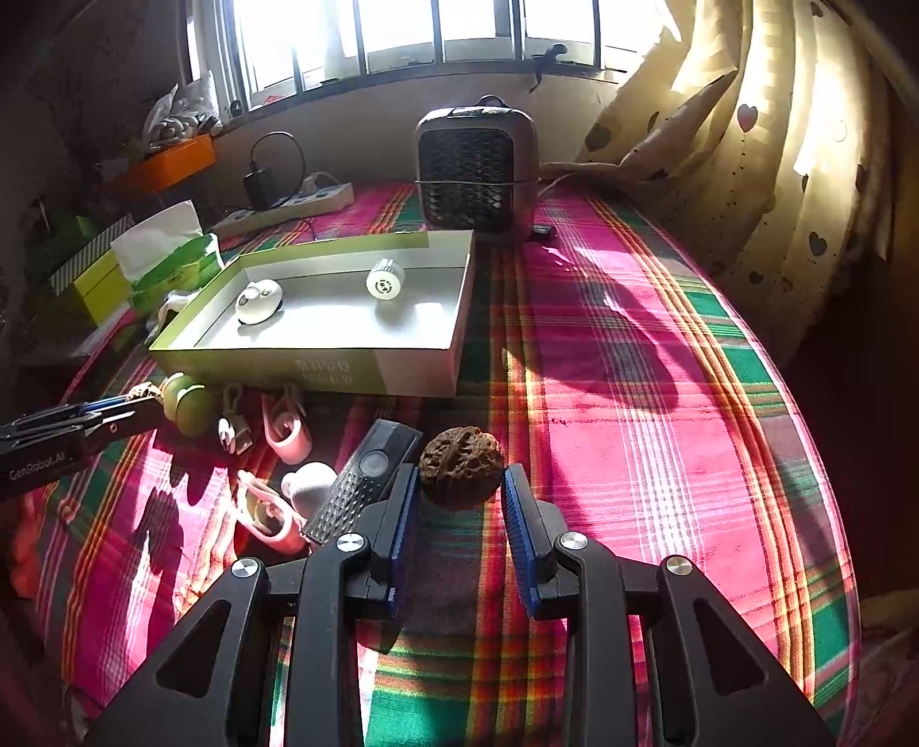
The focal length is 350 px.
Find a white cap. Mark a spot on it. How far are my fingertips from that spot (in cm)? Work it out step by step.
Where the fingertips would meet: at (459, 483), depth ≈ 12.9 cm
White cap: at (387, 278), depth ≈ 24.4 cm
Ahead = object depth − fingertip depth = 24.4 − 12.9 = 11.5 cm
Right of the fingertips ≈ -5.0 cm
Down from the fingertips ≈ -11.4 cm
Total distance = √(ahead² + right² + down²) = √(11.5² + (-5.0)² + (-11.4)²) = 16.9 cm
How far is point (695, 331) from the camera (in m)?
0.216
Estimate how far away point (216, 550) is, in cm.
13.2
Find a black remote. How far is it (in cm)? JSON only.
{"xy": [365, 481], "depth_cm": 13.5}
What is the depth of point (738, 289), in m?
0.530
